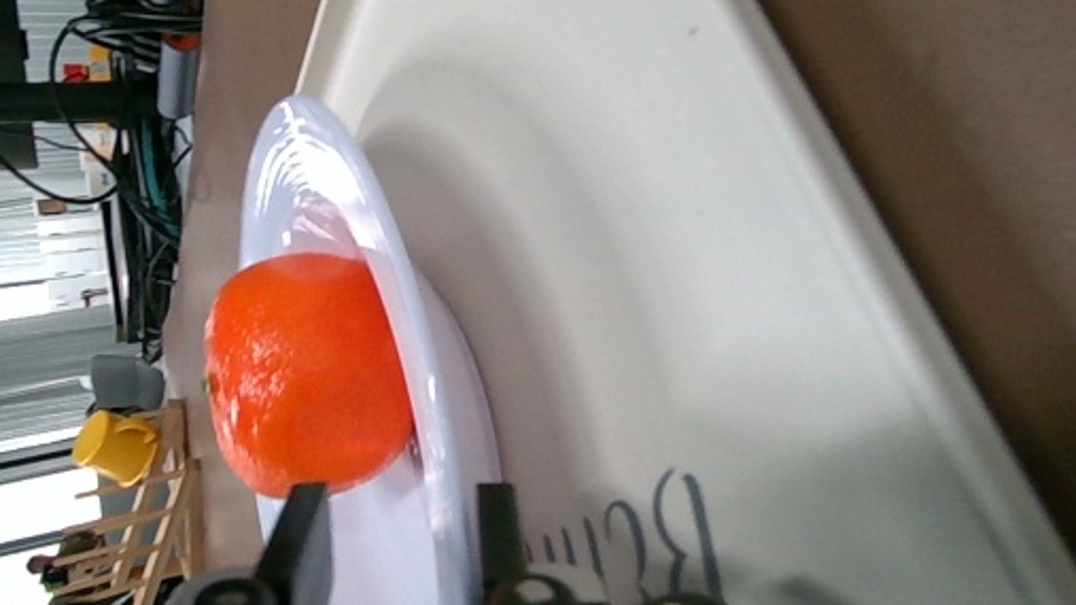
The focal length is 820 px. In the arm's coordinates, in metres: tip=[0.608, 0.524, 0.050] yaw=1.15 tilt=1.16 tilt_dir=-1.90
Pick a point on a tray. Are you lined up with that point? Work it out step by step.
Tray: pixel (620, 245)
Going straight down, the gripper lands at: (580, 480)
Offset right in the image ~ 0.011 m
Offset up in the image ~ 0.055 m
Image right, in the arm's axes = (cos(yaw), sin(yaw)) = (cos(1.15), sin(1.15)) = (0.408, 0.913)
Image up, in the arm's axes = (-sin(yaw), cos(yaw)) = (-0.913, 0.408)
Move = offset right * image right + offset up * image up = 0.011 * (0.408, 0.913) + 0.055 * (-0.913, 0.408) = (-0.046, 0.032) m
Target = tip + move = (0.608, 0.524) + (-0.046, 0.032) = (0.562, 0.556) m
Distance to move = sqrt((-0.046)**2 + 0.032**2) = 0.056 m
Lined up (within 0.02 m)? 0.056 >= 0.02, so no
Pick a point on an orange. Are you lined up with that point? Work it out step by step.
Orange: pixel (306, 374)
Going straight down, the gripper lands at: (580, 480)
Offset right in the image ~ -0.066 m
Offset up in the image ~ 0.009 m
Image right, in the arm's axes = (cos(yaw), sin(yaw)) = (cos(1.15), sin(1.15)) = (0.408, 0.913)
Image up, in the arm's axes = (-sin(yaw), cos(yaw)) = (-0.913, 0.408)
Move = offset right * image right + offset up * image up = -0.066 * (0.408, 0.913) + 0.009 * (-0.913, 0.408) = (-0.035, -0.057) m
Target = tip + move = (0.608, 0.524) + (-0.035, -0.057) = (0.573, 0.467) m
Distance to move = sqrt((-0.035)**2 + (-0.057)**2) = 0.067 m
Lined up (within 0.02 m)? 0.067 >= 0.02, so no
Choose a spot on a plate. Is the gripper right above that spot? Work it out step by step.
Plate: pixel (344, 173)
Going straight down, the gripper lands at: (580, 480)
Offset right in the image ~ -0.049 m
Offset up in the image ~ 0.065 m
Image right, in the arm's axes = (cos(yaw), sin(yaw)) = (cos(1.15), sin(1.15)) = (0.408, 0.913)
Image up, in the arm's axes = (-sin(yaw), cos(yaw)) = (-0.913, 0.408)
Move = offset right * image right + offset up * image up = -0.049 * (0.408, 0.913) + 0.065 * (-0.913, 0.408) = (-0.079, -0.018) m
Target = tip + move = (0.608, 0.524) + (-0.079, -0.018) = (0.529, 0.506) m
Distance to move = sqrt((-0.079)**2 + (-0.018)**2) = 0.081 m
Lined up (within 0.02 m)? 0.081 >= 0.02, so no
